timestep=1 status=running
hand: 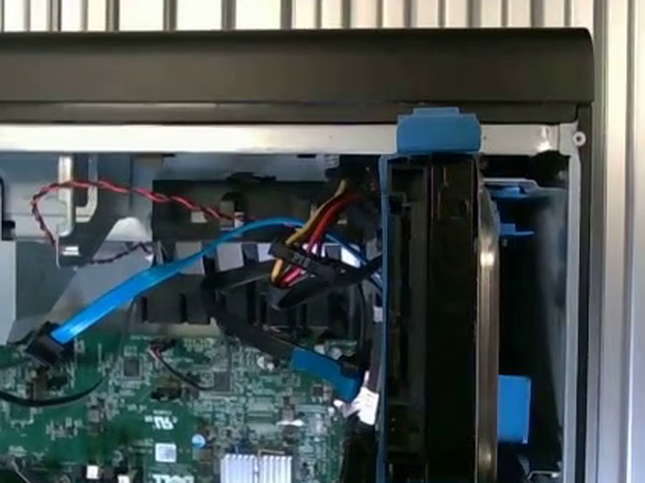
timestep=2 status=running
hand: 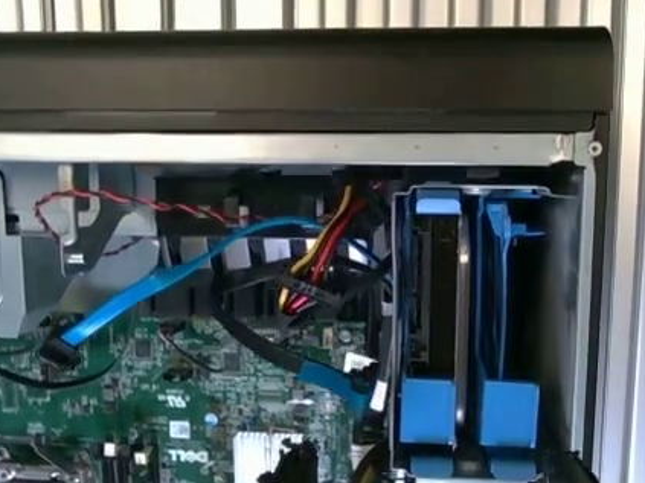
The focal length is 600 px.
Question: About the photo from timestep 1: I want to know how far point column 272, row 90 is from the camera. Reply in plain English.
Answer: Point column 272, row 90 sits 0.224 m from the camera.

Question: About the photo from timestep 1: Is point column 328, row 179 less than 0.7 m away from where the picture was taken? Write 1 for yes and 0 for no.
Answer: 1

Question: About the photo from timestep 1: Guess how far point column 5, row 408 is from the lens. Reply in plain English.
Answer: The z-distance from the camera to point column 5, row 408 is 0.410 m.

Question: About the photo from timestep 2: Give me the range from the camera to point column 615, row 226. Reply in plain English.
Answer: From the look of it, point column 615, row 226 is 0.365 m from the camera.

